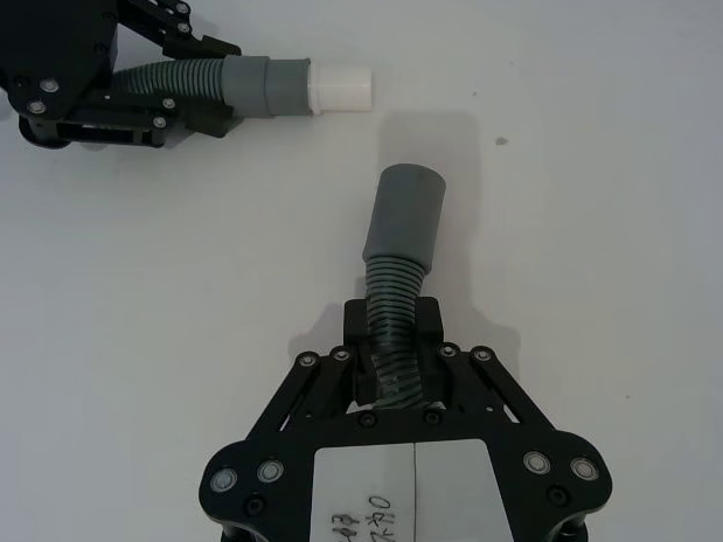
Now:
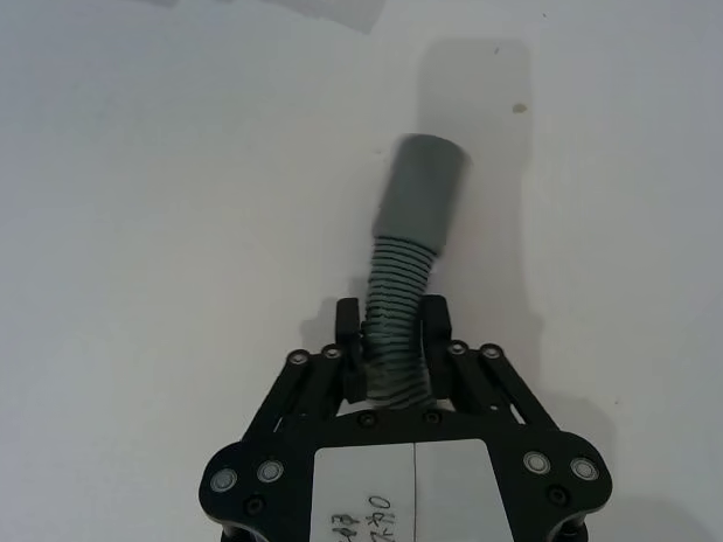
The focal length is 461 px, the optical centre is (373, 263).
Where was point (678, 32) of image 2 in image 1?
[632, 66]
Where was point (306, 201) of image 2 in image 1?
[317, 233]
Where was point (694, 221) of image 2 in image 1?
[673, 224]
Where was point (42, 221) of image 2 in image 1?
[53, 272]
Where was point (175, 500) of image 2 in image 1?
out of view
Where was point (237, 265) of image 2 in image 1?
[254, 299]
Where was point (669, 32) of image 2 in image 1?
[625, 67]
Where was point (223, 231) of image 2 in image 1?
[238, 267]
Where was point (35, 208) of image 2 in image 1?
[45, 260]
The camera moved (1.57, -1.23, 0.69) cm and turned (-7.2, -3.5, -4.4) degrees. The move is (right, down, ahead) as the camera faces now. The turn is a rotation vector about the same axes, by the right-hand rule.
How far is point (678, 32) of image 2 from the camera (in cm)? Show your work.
Same point in image 1: (632, 66)
Lens distortion: small
Corrected for the turn = (632, 66) rotated by (7.2, 3.5, 4.4) degrees = (707, 8)
Shift in x = 707 - 678 = 29 px
Pixels from centre = 707 - 373 = 334 px
Depth = (focal length * move right - pixels from centre * move ahead) / shift = (461 * 1.57 - 334 * 0.69) / 29 = (723.77 - 230.46) / 29 = 493.31 / 29 = 17.0 cm
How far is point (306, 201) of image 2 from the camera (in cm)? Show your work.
Same point in image 1: (317, 233)
Lens distortion: small
Corrected for the turn = (317, 233) rotated by (7.2, 3.5, 4.4) degrees = (349, 171)
Shift in x = 349 - 306 = 43 px
Pixels from centre = 349 - 373 = -24 px
Depth = (focal length * move right - pixels from centre * move ahead) / shift = (461 * 1.57 - (-24) * 0.69) / 43 = (723.77 - (-16.56)) / 43 = 740.33 / 43 = 17.2 cm
